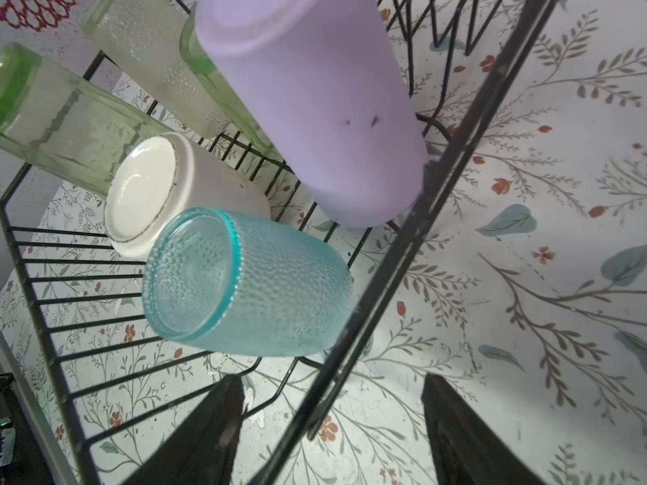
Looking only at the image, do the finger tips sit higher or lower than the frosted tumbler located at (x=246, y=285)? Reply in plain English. In the image, the finger tips appear lower than the frosted tumbler located at (x=246, y=285).
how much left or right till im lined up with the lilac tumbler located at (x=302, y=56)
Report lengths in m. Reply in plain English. Relative to the jaws, the side-to-side position of the lilac tumbler located at (x=302, y=56) is 0.009 m left.
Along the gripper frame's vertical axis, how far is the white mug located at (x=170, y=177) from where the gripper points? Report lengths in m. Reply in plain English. The TCP, moving up or down in the end effector's frame to center on the white mug located at (x=170, y=177), needs to go 0.044 m up.
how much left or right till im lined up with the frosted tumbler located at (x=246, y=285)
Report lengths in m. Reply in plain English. Relative to the jaws, the side-to-side position of the frosted tumbler located at (x=246, y=285) is 0.033 m left.
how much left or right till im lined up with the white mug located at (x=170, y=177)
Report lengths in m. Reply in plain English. Relative to the jaws, the side-to-side position of the white mug located at (x=170, y=177) is 0.095 m left.
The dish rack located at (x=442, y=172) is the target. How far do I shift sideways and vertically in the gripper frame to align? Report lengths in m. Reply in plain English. The sideways and vertical offset from the gripper's axis to the dish rack located at (x=442, y=172) is 0.035 m right and 0.066 m up.
